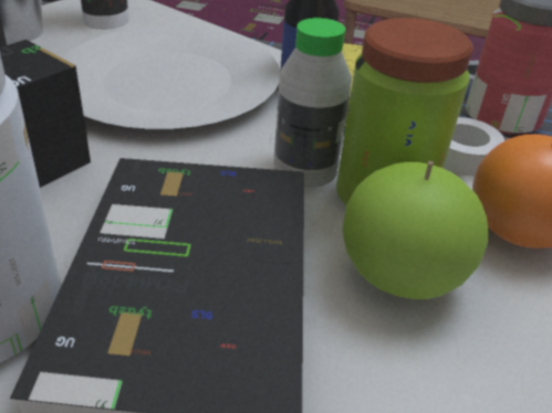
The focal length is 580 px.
what is distance of the bottle at pixel (313, 103) to the camera
370 millimeters

what is distance of the jar at pixel (524, 56) to the camera
438 millimeters

what is distance of point (478, 102) to the camera
480 millimeters

what is distance of point (472, 92) to the camera
487 millimeters

what is distance of point (193, 394) to the camera
253 millimeters

what is distance of point (113, 390) to the camera
251 millimeters

